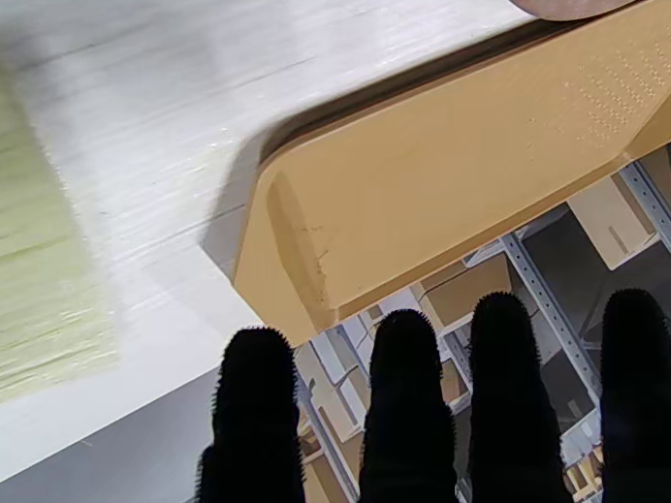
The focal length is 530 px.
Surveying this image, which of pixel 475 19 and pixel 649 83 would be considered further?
pixel 649 83

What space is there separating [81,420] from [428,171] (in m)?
0.270

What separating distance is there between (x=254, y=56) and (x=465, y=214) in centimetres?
23.5

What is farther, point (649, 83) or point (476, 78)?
point (649, 83)

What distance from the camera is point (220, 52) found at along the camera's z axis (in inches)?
6.49

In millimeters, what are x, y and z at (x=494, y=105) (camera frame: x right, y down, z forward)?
(79, -73, 255)

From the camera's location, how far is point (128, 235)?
0.221 meters

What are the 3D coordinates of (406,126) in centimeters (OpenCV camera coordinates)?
(3.3, -5.6, 23.5)

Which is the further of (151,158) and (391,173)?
(391,173)

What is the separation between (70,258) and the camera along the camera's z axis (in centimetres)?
19.6

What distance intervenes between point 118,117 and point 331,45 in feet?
0.228

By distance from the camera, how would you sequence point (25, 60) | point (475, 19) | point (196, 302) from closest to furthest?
point (25, 60) → point (475, 19) → point (196, 302)

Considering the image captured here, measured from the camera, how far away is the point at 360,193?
10.64 inches

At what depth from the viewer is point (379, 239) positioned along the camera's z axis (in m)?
0.333

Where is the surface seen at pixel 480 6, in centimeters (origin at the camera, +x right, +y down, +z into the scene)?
(5.5, -9.3, 19.4)

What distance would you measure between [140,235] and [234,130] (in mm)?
61

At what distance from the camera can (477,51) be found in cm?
21.7

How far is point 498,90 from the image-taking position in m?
0.243

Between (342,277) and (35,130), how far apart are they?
0.725ft

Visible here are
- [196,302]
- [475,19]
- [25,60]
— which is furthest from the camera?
[196,302]

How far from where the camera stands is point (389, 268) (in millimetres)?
388

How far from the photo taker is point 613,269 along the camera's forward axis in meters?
0.567

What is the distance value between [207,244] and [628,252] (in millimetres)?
495
